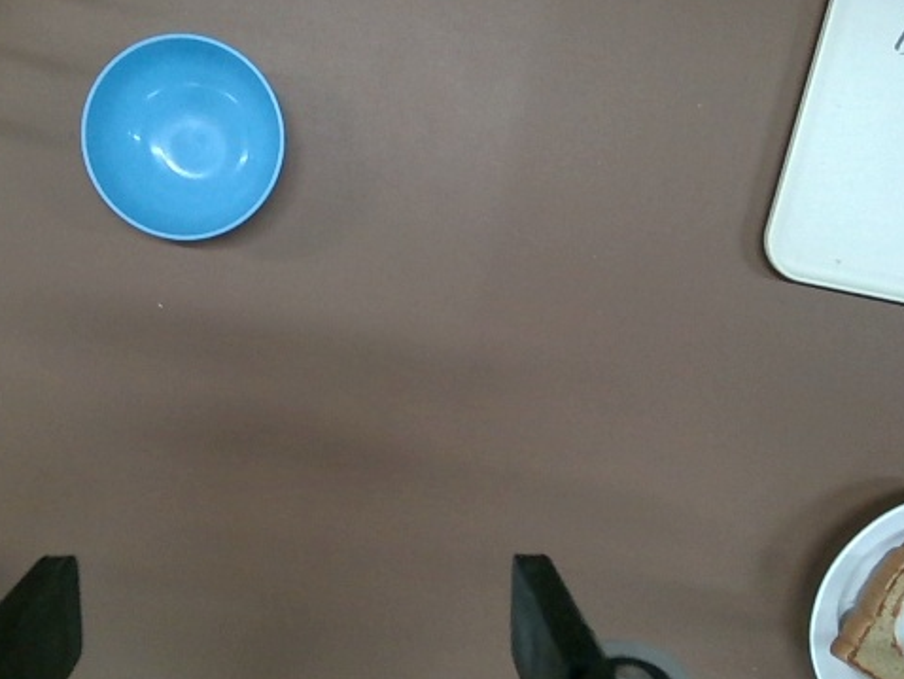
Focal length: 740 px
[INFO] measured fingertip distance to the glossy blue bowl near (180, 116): 418mm
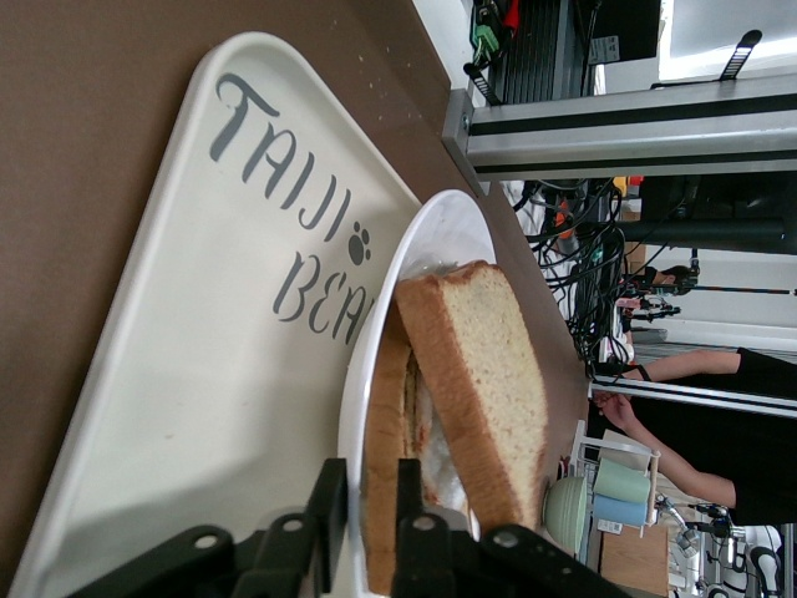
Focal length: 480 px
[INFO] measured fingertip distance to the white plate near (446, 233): 127mm
